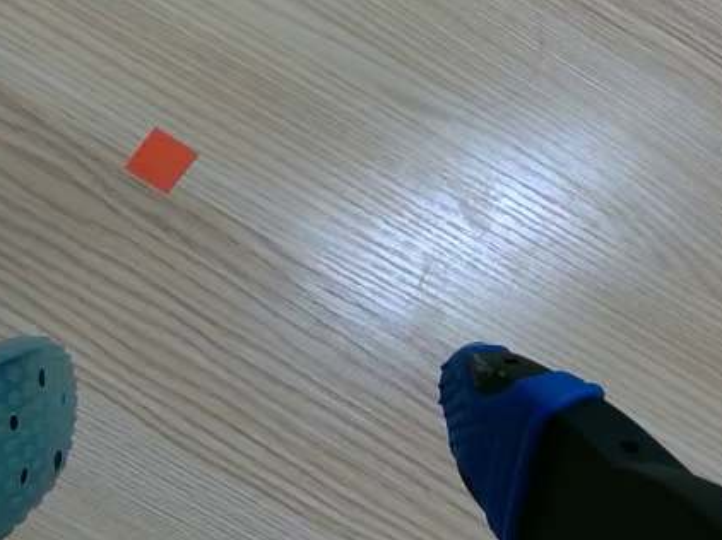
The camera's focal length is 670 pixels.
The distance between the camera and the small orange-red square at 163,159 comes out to 254 mm.
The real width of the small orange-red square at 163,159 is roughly 19 mm.
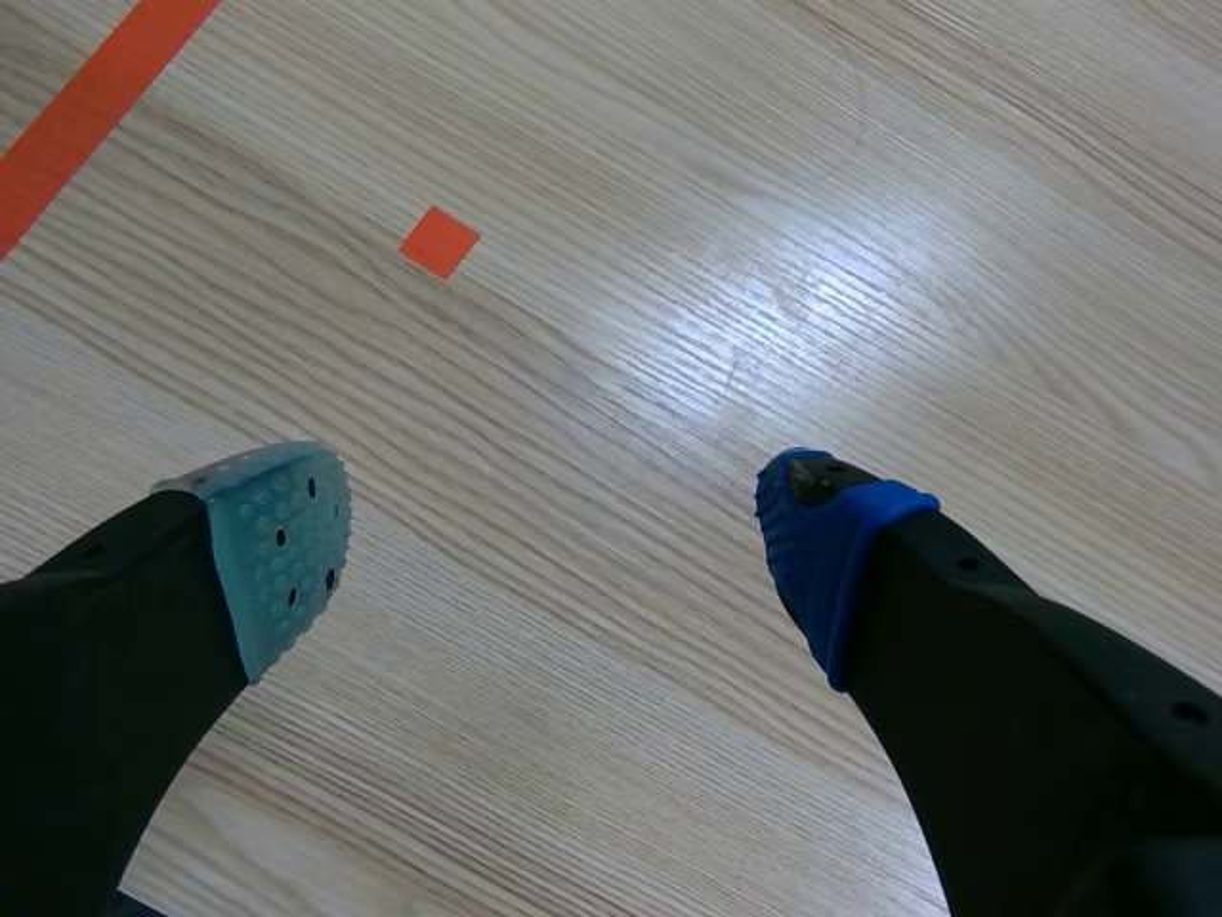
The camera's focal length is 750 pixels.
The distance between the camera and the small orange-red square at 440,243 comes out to 253 mm.
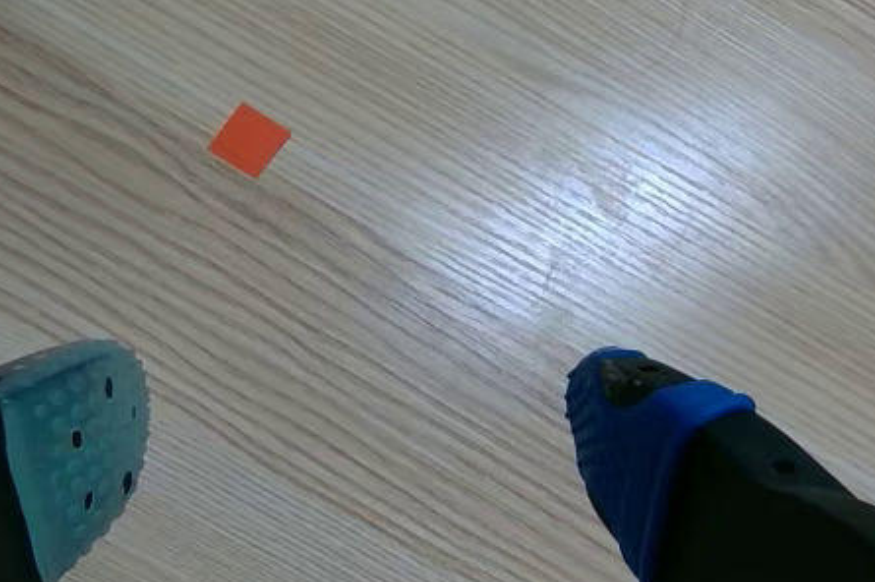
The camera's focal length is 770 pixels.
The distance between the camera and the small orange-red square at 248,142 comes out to 254 mm.
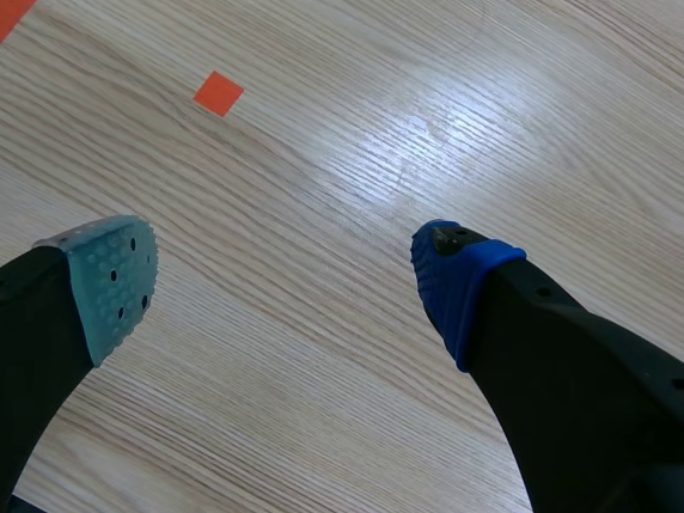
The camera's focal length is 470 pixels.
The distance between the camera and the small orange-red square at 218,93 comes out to 254 mm.
